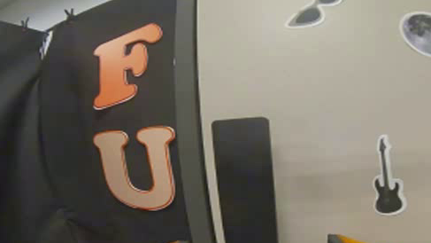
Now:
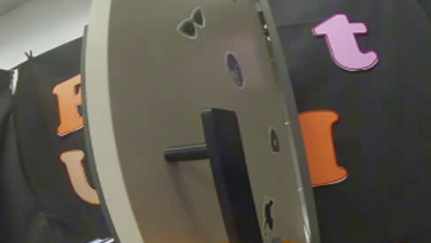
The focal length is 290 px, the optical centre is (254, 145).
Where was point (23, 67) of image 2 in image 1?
[60, 28]
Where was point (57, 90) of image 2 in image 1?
[100, 50]
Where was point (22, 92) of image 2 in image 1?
[54, 55]
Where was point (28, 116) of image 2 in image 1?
[58, 84]
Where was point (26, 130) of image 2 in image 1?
[52, 103]
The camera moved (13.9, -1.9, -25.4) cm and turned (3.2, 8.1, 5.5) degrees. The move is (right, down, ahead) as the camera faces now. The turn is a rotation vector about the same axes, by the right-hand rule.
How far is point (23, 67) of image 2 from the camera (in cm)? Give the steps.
Same point in image 1: (60, 28)
Lens distortion: too large to triangulate
Depth by eye ≈ 138.4 cm
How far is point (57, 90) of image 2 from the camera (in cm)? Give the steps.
Same point in image 1: (100, 50)
Lens distortion: too large to triangulate
Depth by eye ≈ 126.8 cm
